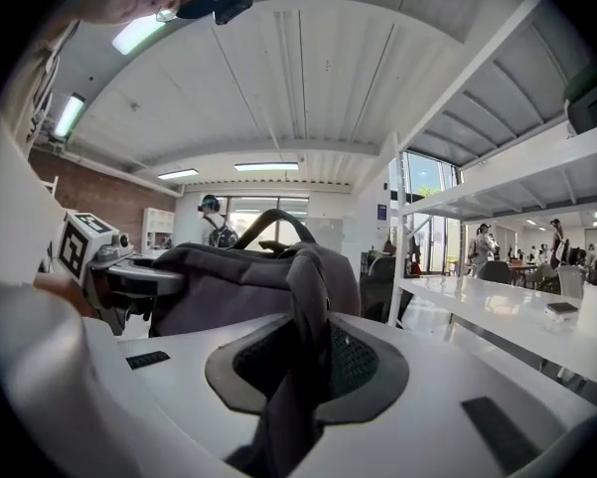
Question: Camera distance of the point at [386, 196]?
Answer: 396.4cm or so.

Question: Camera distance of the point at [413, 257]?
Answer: 371.8cm or so.

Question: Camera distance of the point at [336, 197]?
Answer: 409.2cm or so.

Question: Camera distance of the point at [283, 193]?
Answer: 447.4cm or so.

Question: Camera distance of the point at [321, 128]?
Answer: 194.7cm or so.

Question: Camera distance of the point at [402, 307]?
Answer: 96.7cm or so.

